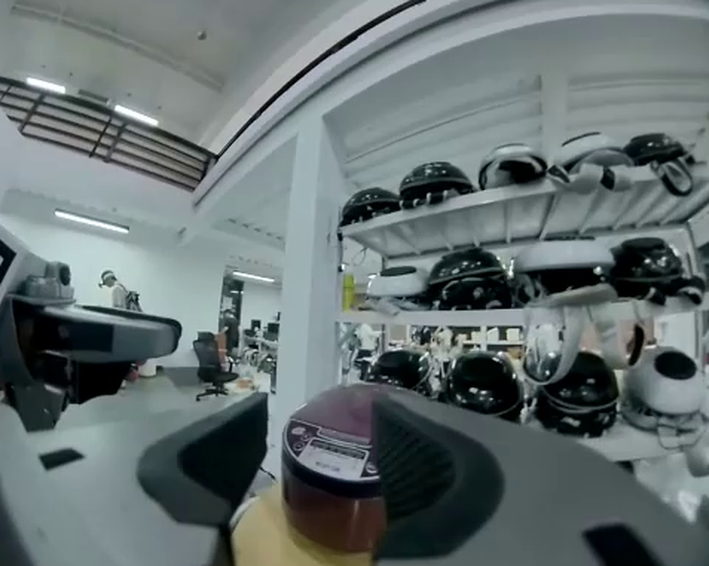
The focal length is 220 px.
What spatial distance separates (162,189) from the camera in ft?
7.53

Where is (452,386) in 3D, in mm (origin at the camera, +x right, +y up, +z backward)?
(400, -412, -837)

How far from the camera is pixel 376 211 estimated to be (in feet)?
3.26

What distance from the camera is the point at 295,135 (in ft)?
4.40

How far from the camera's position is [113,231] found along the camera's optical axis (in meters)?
2.32

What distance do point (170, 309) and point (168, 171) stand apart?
2298 millimetres

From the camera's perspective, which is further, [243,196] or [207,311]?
[207,311]

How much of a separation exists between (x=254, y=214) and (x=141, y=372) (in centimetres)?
308.0

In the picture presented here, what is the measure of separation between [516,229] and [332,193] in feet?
3.22

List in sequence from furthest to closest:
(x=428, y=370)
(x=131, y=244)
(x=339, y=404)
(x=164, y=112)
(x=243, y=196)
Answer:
(x=164, y=112), (x=131, y=244), (x=243, y=196), (x=428, y=370), (x=339, y=404)

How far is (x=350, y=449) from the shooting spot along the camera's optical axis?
0.27 meters

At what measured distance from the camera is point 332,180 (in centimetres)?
121.0

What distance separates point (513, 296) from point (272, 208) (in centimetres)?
282.1

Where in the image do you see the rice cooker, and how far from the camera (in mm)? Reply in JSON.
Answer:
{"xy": [327, 479], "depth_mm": 224}

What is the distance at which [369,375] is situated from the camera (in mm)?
1055

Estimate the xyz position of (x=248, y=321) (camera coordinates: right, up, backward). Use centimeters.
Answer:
(-232.5, -87.4, -459.0)

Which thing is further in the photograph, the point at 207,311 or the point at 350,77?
the point at 207,311

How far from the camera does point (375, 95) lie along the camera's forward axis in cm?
105.7
